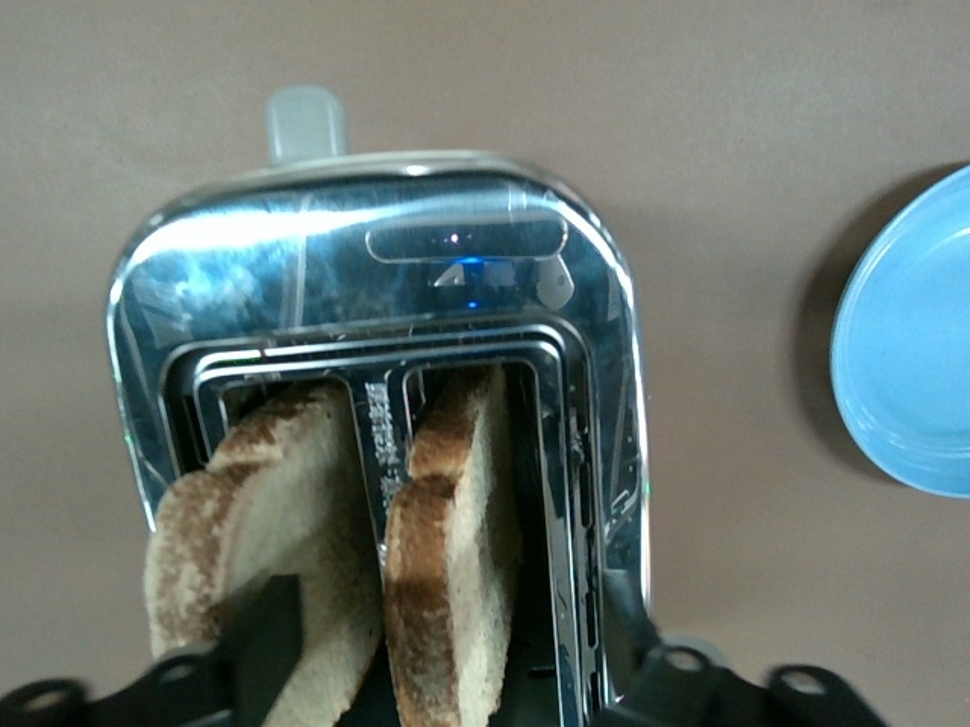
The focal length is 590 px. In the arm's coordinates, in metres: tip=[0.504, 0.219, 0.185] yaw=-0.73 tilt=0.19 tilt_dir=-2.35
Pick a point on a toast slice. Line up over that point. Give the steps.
Toast slice: at (452, 538)
Spot straight below the gripper: (452, 591)
Error right in the image ≈ 0.002 m
Error up in the image ≈ 0.026 m
Image right, in the arm's axes = (cos(yaw), sin(yaw)) = (cos(-0.73), sin(-0.73)) = (0.745, -0.667)
Image up, in the arm's axes = (-sin(yaw), cos(yaw)) = (0.667, 0.745)
Move = error right × image right + error up × image up = 0.002 × (0.745, -0.667) + 0.026 × (0.667, 0.745) = (0.019, 0.018) m
Target = tip + move = (0.504, 0.219) + (0.019, 0.018) = (0.523, 0.237) m
Length of the move = √(0.019² + 0.018²) = 0.026 m
Lined up to begin with (within 0.02 m)? 0.026 ≥ 0.02, so no
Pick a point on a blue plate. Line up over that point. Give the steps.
Blue plate: at (901, 340)
Spot straight below the gripper: (452, 591)
Error right in the image ≈ 0.248 m
Error up in the image ≈ 0.025 m
Image right, in the arm's axes = (cos(yaw), sin(yaw)) = (cos(-0.73), sin(-0.73)) = (0.745, -0.667)
Image up, in the arm's axes = (-sin(yaw), cos(yaw)) = (0.667, 0.745)
Move = error right × image right + error up × image up = 0.248 × (0.745, -0.667) + 0.025 × (0.667, 0.745) = (0.201, -0.147) m
Target = tip + move = (0.504, 0.219) + (0.201, -0.147) = (0.705, 0.072) m
Length of the move = √(0.201² + (-0.147)²) = 0.249 m
Lined up to begin with (within 0.02 m)? 0.249 ≥ 0.02, so no
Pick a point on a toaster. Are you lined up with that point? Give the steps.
Toaster: at (375, 273)
Spot straight below the gripper: (452, 591)
Error right in the image ≈ -0.019 m
Error up in the image ≈ 0.087 m
Image right, in the arm's axes = (cos(yaw), sin(yaw)) = (cos(-0.73), sin(-0.73)) = (0.745, -0.667)
Image up, in the arm's axes = (-sin(yaw), cos(yaw)) = (0.667, 0.745)
Move = error right × image right + error up × image up = -0.019 × (0.745, -0.667) + 0.087 × (0.667, 0.745) = (0.044, 0.077) m
Target = tip + move = (0.504, 0.219) + (0.044, 0.077) = (0.548, 0.296) m
Length of the move = √(0.044² + 0.077²) = 0.089 m
Lined up (within 0.02 m)? 0.089 ≥ 0.02, so no
